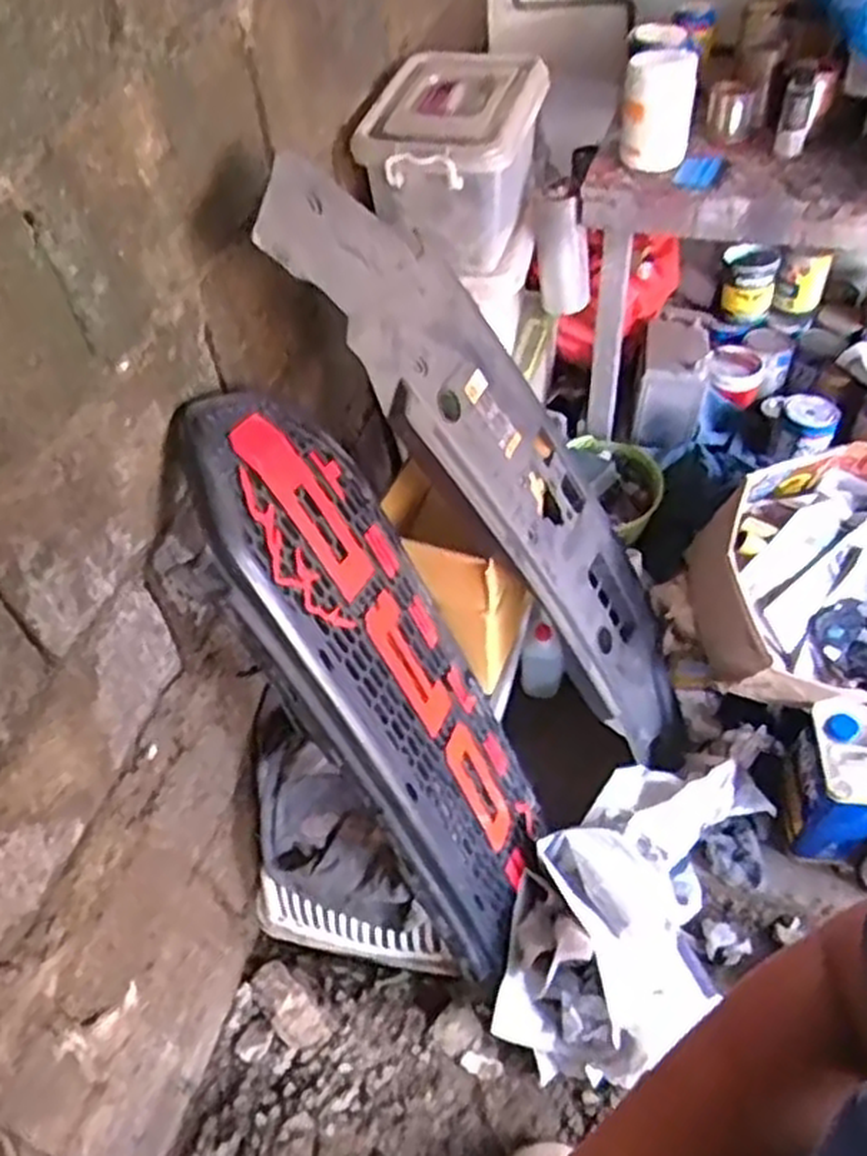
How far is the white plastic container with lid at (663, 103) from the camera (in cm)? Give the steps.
Endpoints: (665, 48), (649, 174)
Real size ~ 19.8 cm
Size in the image = sqrt((665 - 649)**2 + (174 - 48)**2) = 127 px
Focal length ~ 840 px
Depth = focal length * real size / size in the image = 840 * 19.8 / 127 = 131.0 cm
